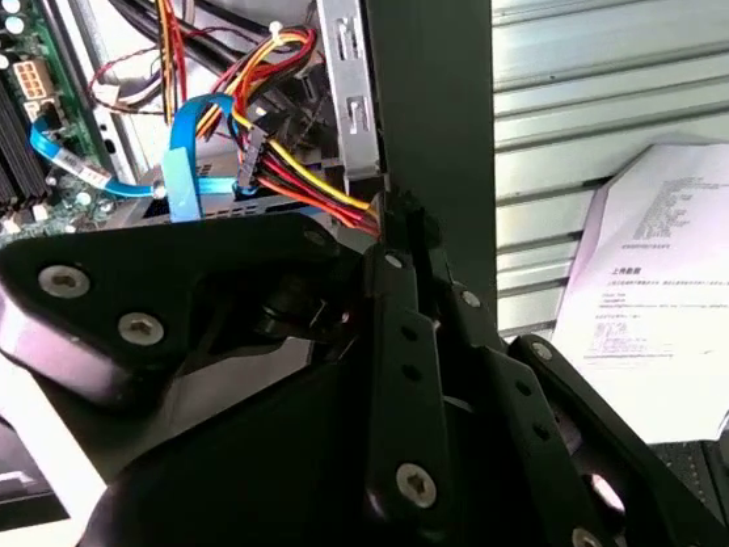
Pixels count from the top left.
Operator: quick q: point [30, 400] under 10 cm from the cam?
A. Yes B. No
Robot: A
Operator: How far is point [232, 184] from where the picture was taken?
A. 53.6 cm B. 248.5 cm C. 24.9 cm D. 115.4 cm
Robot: C
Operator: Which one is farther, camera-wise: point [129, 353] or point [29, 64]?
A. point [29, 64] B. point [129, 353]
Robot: A
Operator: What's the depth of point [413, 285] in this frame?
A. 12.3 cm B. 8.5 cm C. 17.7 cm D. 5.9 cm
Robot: A
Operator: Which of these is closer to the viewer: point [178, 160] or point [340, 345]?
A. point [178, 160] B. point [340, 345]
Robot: B
